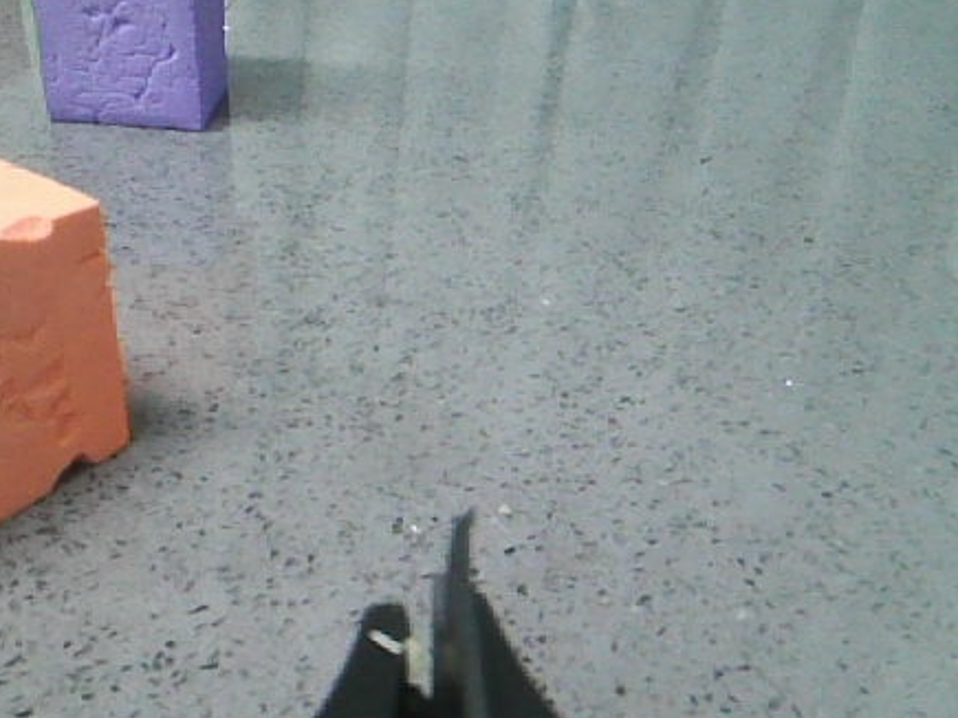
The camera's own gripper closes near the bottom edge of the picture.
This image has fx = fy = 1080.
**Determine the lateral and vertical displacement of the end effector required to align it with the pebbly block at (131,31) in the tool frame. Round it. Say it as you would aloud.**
Left: eleven centimetres, then up: five centimetres.

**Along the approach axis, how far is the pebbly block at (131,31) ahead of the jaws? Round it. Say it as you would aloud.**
Thirty-two centimetres.

